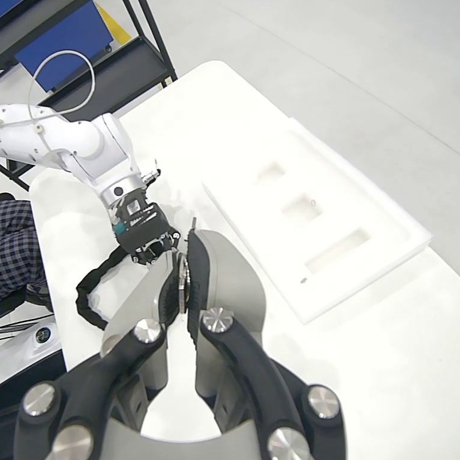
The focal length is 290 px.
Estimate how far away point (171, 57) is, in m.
1.87
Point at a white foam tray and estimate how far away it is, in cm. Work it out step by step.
Pixel: (320, 229)
Opposite edges: (251, 252), (360, 172)
Apparent size = sqrt((360 - 251)^2 + (252 - 172)^2) = 135 px
Physical size ≈ 20.7 cm
Distance = focal length * physical size / apparent size = 290 * 20.7 / 135 = 44.5 cm
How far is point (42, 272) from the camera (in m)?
0.81
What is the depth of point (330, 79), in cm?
135.8
